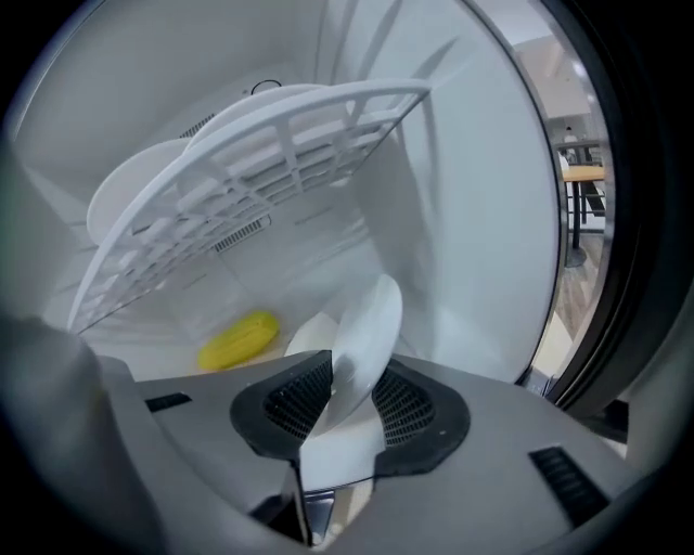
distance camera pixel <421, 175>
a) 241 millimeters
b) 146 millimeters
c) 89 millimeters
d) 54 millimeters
c)
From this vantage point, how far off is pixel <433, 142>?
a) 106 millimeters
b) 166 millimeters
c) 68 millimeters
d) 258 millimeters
c)
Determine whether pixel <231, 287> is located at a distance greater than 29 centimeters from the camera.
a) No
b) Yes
a)
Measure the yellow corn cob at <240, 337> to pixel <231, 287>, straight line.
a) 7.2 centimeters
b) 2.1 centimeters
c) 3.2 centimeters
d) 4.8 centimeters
a)
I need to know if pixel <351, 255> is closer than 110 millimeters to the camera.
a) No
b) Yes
a)
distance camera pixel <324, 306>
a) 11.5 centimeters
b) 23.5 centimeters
b)
